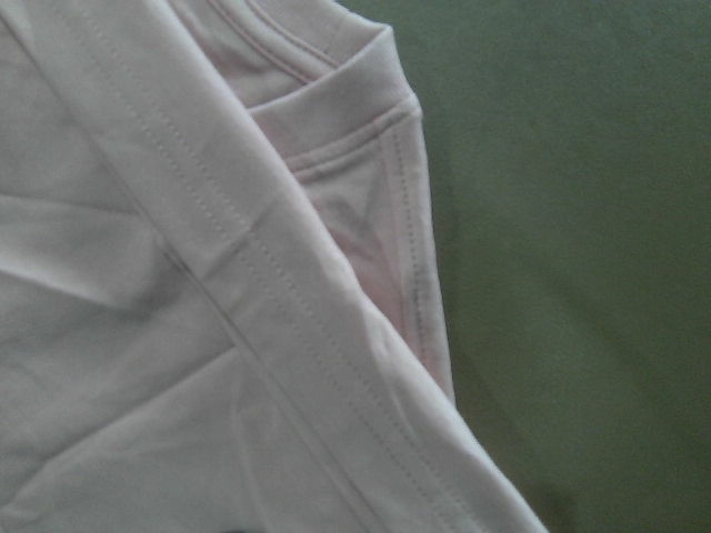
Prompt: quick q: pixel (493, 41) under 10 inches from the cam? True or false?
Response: true

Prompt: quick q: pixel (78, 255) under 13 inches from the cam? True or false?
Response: true

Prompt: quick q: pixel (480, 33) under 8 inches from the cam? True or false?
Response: true

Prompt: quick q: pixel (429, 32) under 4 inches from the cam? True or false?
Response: false

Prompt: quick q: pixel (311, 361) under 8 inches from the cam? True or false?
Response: true

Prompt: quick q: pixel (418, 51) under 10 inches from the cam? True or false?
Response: true

